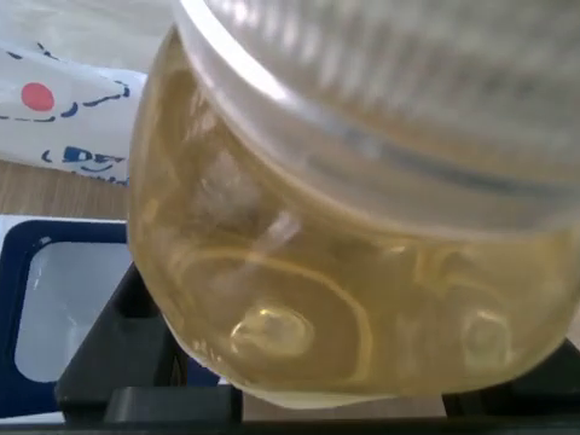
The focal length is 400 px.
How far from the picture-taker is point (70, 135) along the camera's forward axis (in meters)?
0.189

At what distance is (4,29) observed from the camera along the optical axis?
0.529 ft

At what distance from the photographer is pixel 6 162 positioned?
236mm

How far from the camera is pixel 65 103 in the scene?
0.568ft

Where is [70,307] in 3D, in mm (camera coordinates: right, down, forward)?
(-84, 34, 146)

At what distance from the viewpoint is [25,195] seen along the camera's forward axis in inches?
8.99

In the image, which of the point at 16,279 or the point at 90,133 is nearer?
the point at 16,279

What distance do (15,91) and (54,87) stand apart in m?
0.018

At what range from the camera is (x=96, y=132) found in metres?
0.188

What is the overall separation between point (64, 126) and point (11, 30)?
45 mm

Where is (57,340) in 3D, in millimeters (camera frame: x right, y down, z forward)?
(-83, 44, 136)

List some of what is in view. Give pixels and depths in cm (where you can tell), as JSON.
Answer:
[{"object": "scanner", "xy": [22, 320], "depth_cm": 13.5}, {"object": "bottle", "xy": [363, 242]}]

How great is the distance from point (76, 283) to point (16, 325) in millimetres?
26

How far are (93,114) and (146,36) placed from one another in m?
0.189

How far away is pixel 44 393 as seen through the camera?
0.412 feet

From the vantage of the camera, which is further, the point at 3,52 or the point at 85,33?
the point at 85,33

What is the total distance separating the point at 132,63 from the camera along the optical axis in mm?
332

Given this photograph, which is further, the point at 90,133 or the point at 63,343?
the point at 90,133
